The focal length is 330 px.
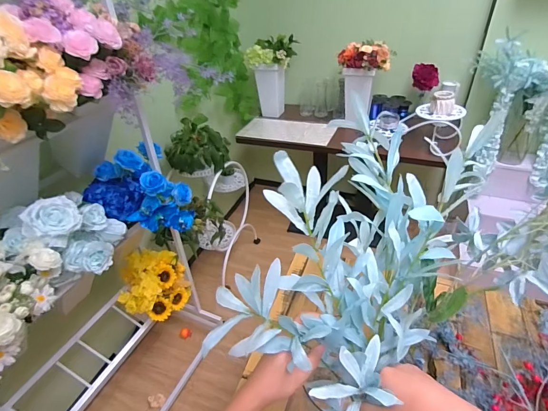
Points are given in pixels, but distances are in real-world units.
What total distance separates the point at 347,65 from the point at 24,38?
4.486ft

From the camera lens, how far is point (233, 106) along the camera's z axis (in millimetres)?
2003

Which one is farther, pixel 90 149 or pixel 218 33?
pixel 218 33

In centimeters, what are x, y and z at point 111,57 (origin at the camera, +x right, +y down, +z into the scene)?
(-39.5, -35.8, 80.5)

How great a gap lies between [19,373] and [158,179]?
75.4cm

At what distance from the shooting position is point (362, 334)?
426mm

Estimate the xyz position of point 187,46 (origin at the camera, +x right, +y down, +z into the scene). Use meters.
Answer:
(-0.405, -0.747, 1.558)

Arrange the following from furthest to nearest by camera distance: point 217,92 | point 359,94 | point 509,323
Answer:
point 217,92
point 359,94
point 509,323

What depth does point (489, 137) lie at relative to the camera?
1.654 m

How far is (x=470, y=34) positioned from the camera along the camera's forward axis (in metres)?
1.644

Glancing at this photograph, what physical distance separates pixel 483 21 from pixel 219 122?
57.45 inches

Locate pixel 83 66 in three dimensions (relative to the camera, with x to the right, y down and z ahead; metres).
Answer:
(-0.452, -0.329, 0.788)

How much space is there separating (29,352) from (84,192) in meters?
0.541

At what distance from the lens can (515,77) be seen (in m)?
1.460

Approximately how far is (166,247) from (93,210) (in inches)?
25.58

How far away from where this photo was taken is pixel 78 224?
88.2cm

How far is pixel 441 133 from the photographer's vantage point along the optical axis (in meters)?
1.546

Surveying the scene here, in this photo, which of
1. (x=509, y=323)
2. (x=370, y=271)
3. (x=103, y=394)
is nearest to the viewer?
(x=370, y=271)

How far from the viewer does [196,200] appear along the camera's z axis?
1.608 meters

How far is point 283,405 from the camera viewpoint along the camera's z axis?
74.7 centimetres

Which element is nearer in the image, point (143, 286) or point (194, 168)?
point (143, 286)

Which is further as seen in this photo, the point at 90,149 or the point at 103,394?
the point at 103,394

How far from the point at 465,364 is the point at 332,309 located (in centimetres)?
52.4
